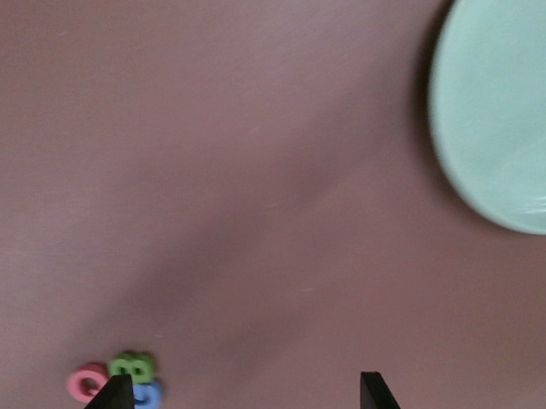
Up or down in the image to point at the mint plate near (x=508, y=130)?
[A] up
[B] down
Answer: A
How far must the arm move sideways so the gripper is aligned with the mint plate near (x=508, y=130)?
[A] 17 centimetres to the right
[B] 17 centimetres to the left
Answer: A
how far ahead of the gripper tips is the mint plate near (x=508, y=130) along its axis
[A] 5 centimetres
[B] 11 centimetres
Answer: B
